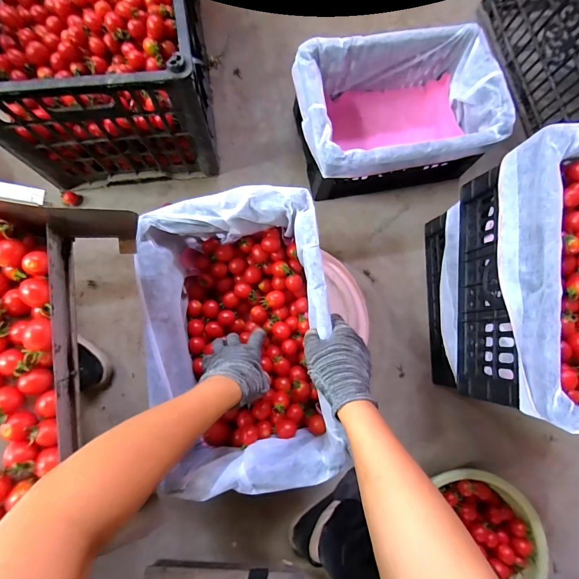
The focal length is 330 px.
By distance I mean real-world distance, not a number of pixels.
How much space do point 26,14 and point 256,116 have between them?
42.3 centimetres

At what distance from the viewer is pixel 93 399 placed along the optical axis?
0.66 m

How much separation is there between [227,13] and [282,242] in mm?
641

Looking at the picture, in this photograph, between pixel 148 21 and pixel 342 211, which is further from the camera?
pixel 342 211

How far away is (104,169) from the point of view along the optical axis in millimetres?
681

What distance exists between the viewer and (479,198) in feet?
1.80

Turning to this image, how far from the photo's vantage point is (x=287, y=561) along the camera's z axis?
0.63 meters

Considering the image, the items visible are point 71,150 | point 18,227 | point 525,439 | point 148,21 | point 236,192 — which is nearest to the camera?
point 18,227

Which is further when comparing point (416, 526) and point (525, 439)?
point (525, 439)

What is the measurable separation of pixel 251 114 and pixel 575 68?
2.207 ft

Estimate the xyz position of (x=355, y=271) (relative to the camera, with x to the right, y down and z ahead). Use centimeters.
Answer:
(14.6, -3.9, 74.1)

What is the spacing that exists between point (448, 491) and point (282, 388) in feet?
1.27

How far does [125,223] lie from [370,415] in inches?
13.33

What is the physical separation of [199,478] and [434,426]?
0.51m

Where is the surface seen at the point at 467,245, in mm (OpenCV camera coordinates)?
(299, -73, 563)

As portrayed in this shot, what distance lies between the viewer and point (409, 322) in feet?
2.38

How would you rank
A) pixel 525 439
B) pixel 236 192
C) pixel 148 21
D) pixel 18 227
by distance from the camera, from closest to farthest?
pixel 18 227 → pixel 236 192 → pixel 148 21 → pixel 525 439

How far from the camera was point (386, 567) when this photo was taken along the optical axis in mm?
275

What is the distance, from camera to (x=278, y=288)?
537mm

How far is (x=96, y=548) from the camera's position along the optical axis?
213 mm

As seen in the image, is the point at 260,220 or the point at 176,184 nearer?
the point at 260,220

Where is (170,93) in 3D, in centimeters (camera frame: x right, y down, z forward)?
(-17.8, -29.3, 50.1)

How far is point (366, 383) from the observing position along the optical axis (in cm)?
39.5
